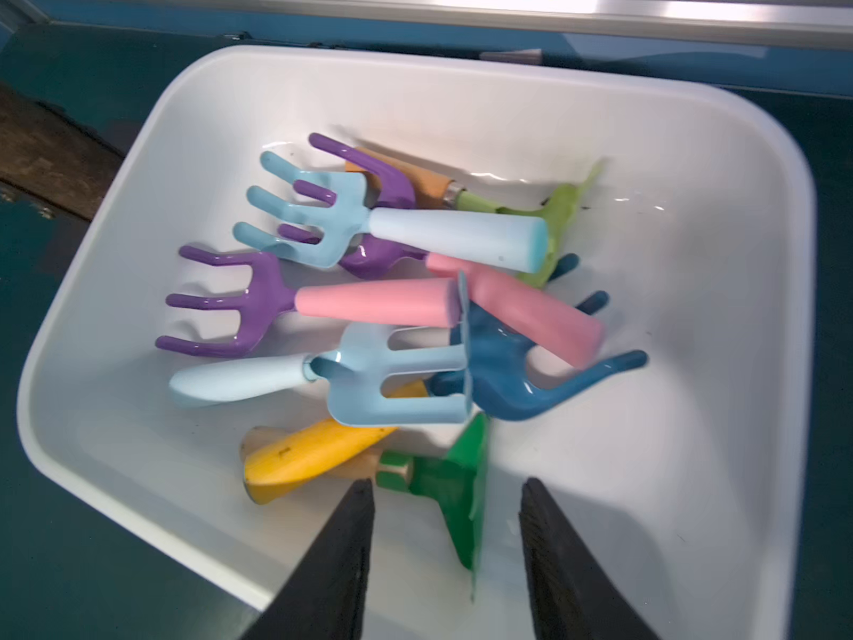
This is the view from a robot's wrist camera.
Prompt: In a mirrored copy of the camera image, which side of the pink handle at (561, 327) would the yellow handle at (287, 463) appear on: right or left?
Response: right

Prompt: From the camera's view, a person staring at the yellow handle at (287, 463) hears 'look at the pink handle at (561, 327)'. Which way do they turn, right or left?
Response: right

Prompt: Would rotating the camera to the left push the white storage box at (667, 458) further from the centre of view?
Response: yes

